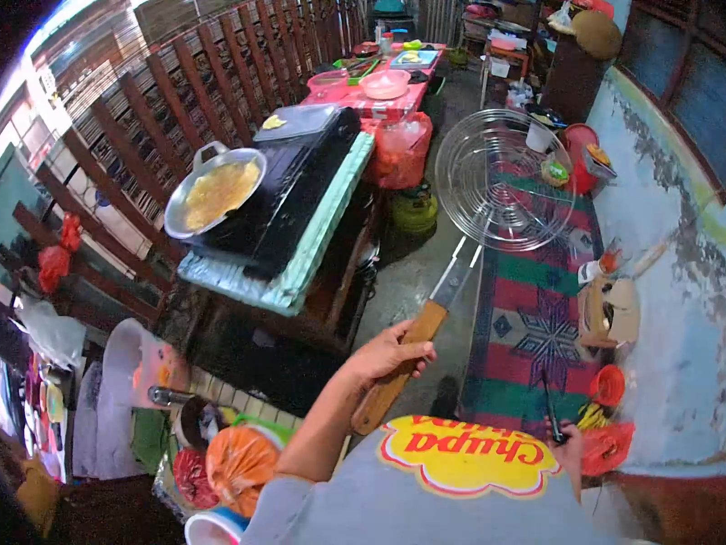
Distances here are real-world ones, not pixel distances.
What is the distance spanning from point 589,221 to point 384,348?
1.894 meters

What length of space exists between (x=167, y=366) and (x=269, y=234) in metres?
0.610

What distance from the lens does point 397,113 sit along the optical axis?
103.3 centimetres

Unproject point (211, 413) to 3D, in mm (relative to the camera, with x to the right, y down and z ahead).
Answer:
(-471, 416, 676)

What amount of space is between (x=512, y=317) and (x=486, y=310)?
140 millimetres

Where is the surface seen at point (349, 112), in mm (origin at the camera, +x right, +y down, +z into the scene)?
(-61, -596, 924)

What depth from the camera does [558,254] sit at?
1364 mm

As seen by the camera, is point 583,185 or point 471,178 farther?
point 583,185

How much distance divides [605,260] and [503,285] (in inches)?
24.14

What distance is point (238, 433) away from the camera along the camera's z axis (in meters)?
0.496

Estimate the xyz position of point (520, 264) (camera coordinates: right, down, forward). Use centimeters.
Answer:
(87.1, -5.4, 138.0)

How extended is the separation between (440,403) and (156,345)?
46.13 inches

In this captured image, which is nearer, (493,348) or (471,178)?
(471,178)

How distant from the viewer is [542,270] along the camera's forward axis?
1.333 meters

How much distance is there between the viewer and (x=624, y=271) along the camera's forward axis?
3.020 feet

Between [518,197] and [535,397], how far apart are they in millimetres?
1000

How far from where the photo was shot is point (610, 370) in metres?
0.880

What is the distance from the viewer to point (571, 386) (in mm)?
937

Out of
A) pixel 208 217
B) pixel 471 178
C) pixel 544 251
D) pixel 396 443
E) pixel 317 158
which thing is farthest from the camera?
pixel 544 251

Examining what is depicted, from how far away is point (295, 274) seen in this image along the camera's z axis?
0.712 m

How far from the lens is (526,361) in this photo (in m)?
1.112

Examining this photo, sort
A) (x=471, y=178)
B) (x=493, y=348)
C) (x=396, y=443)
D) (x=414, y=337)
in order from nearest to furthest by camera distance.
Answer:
(x=396, y=443) < (x=414, y=337) < (x=471, y=178) < (x=493, y=348)
